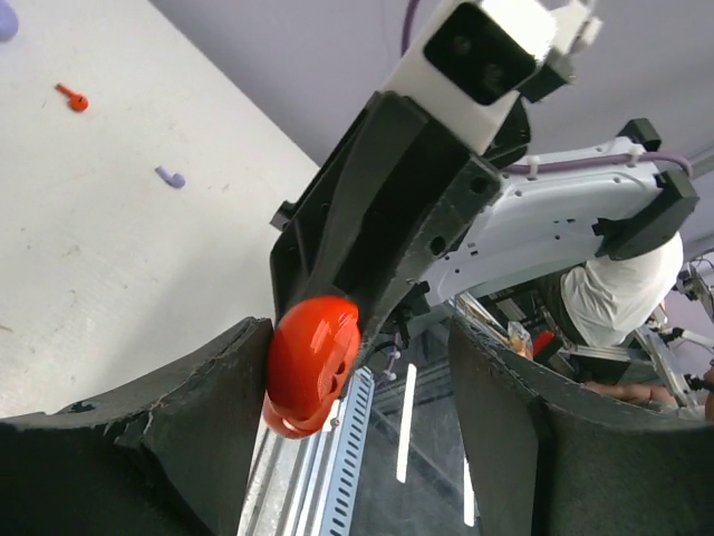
Any idea how far the red shell located at (312, 360) is from the pale lavender earbud located at (170, 176)? Answer in mm. Leave out the unit.
Answer: 421
Any idea how far the red earbud located at (74, 98) is from the surface at (451, 403)? Answer in mm. Leave out the unit.
Answer: 643
Any idea how far the surface at (157, 109) is from the surface at (164, 209)? Answer in mm. Leave out the unit.
Answer: 145
Any idea how far the surface at (530, 236) is from the surface at (108, 351)? Answer in mm. Leave out the unit.
Answer: 405
Any idea how far the surface at (299, 347) is from the surface at (228, 47)? Answer in mm. Leave out the unit.
Answer: 669
which is deeper the pale lavender earbud located at (170, 176) or the red shell located at (312, 360)
Answer: pale lavender earbud
Camera distance of the red earbud located at (74, 98)? Answer in mm. Leave out the unit.
Answer: 435
Given the surface at (157, 109) and the surface at (299, 347), return the one farther from the camera.
Answer: surface at (157, 109)
